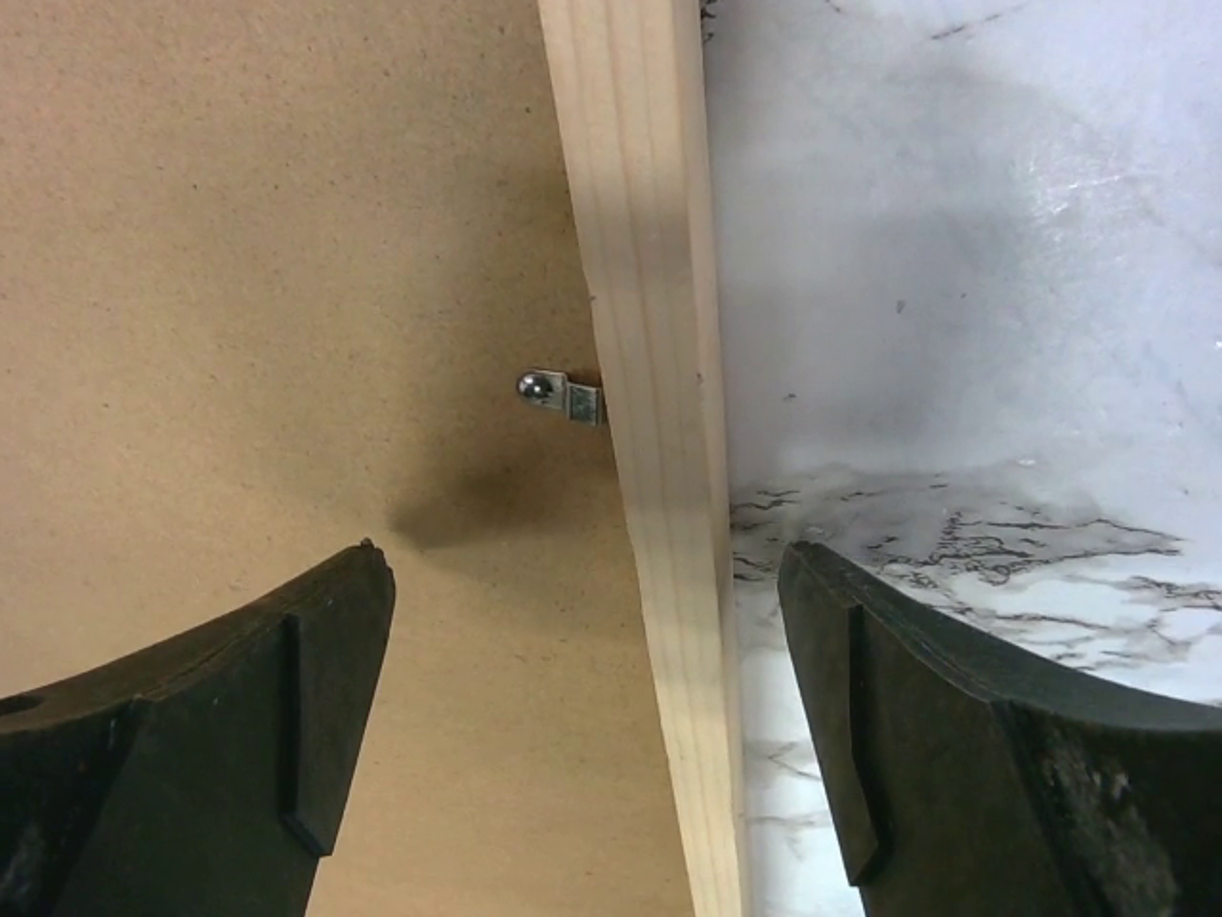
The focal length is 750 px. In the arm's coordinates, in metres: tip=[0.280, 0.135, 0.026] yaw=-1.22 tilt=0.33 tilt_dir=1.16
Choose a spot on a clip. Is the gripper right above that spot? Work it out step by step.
Clip: pixel (564, 396)
Where the gripper would land: (596, 532)
Offset right in the picture ~ -0.005 m
Offset up in the picture ~ 0.033 m
Picture right, in the arm's axes = (cos(yaw), sin(yaw)) = (cos(-1.22), sin(-1.22)) = (0.344, -0.939)
Picture up, in the arm's axes = (-sin(yaw), cos(yaw)) = (0.939, 0.344)
Move = offset right * picture right + offset up * picture up = -0.005 * (0.344, -0.939) + 0.033 * (0.939, 0.344) = (0.029, 0.016) m
Goal = tip + move = (0.280, 0.135) + (0.029, 0.016) = (0.309, 0.151) m
Length of the move = sqrt(0.029**2 + 0.016**2) = 0.033 m
Lined up (within 0.02 m)? 0.033 >= 0.02, so no
